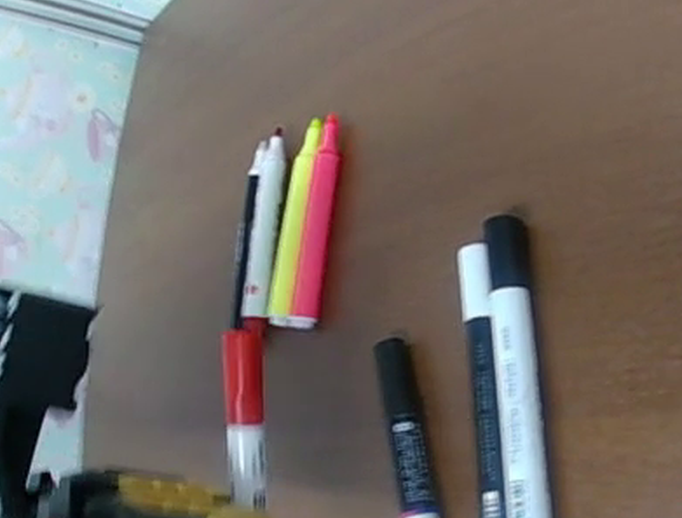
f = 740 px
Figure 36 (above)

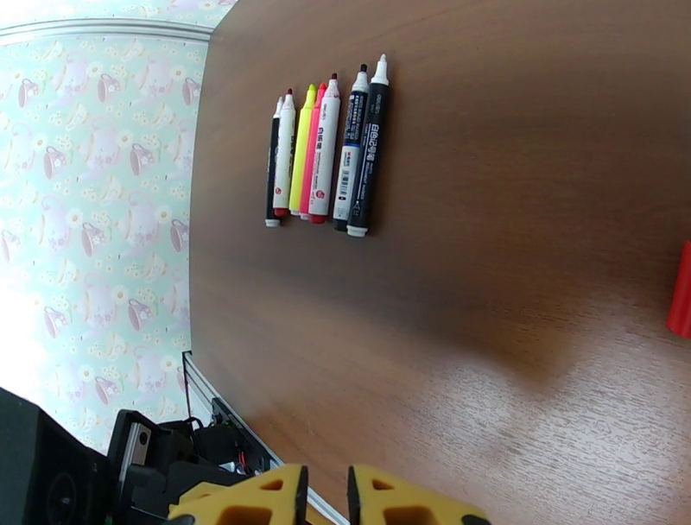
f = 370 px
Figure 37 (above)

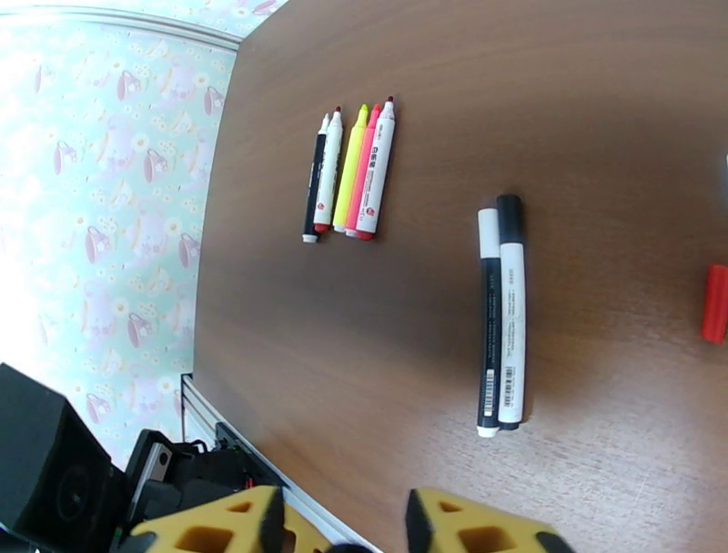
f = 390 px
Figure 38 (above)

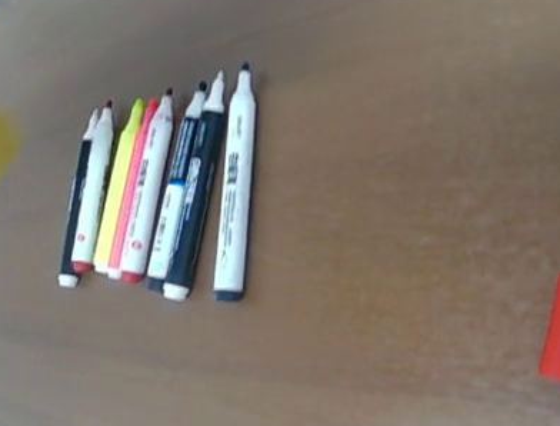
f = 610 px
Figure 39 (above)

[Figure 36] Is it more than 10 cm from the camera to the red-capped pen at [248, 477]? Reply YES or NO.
YES
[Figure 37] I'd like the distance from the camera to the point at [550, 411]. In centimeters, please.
around 16 cm
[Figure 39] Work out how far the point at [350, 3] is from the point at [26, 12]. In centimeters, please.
around 50 cm
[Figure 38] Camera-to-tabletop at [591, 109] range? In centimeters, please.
around 18 cm
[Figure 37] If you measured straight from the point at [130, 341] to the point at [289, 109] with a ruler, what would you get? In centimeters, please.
around 59 cm
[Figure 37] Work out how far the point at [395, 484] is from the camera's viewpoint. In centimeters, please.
around 8 cm
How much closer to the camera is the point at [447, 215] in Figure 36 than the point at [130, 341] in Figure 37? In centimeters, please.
33 cm
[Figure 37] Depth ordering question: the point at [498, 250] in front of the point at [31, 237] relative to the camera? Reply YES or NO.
YES
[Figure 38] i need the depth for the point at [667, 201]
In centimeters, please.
around 15 cm
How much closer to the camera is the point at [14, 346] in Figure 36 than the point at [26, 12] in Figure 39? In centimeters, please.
41 cm
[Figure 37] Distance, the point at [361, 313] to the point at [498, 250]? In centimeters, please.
around 12 cm
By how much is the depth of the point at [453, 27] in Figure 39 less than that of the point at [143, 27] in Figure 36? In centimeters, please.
62 cm
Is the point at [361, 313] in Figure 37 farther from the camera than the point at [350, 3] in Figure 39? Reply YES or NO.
NO
